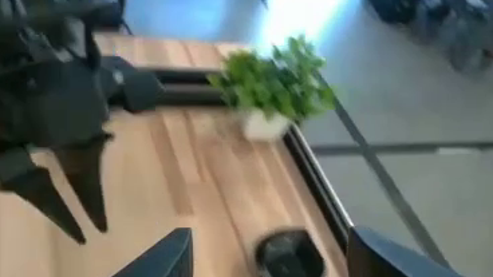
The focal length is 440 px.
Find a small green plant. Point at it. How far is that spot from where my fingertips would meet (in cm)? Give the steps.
Where the fingertips would meet: at (281, 249), depth ~ 10.9 cm
Small green plant: at (275, 84), depth ~ 58.2 cm
Ahead = object depth - fingertip depth = 58.2 - 10.9 = 47.3 cm
Right of the fingertips ~ 3.8 cm
Down from the fingertips ~ -13.9 cm
Total distance = sqrt(ahead**2 + right**2 + down**2) = sqrt(47.3**2 + 3.8**2 + (-13.9)**2) = 49.4 cm
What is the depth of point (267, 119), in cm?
60.1
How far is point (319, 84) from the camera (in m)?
0.617
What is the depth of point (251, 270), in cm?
52.1
